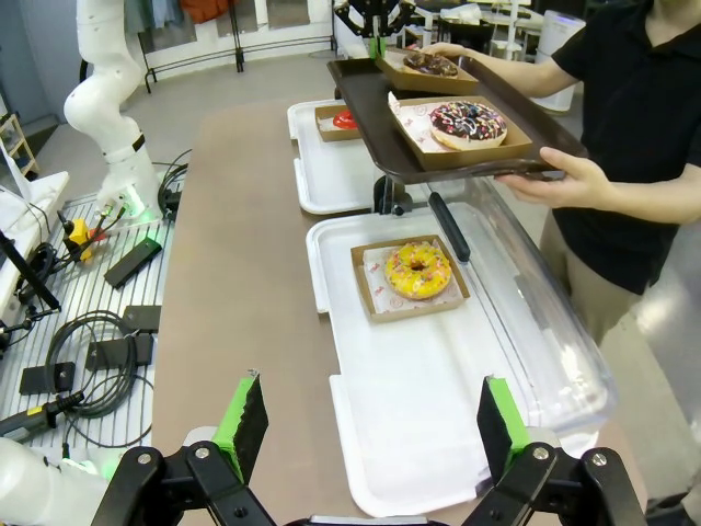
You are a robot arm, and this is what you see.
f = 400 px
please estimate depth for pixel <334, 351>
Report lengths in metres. around 0.52 m
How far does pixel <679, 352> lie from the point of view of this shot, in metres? around 1.36 m
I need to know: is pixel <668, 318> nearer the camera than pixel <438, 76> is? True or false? false
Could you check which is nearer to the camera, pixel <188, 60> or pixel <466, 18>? pixel <466, 18>
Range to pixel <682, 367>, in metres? around 1.31 m
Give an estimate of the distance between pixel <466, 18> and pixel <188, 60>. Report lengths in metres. around 2.81 m
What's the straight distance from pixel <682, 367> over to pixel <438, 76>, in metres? around 1.73 m
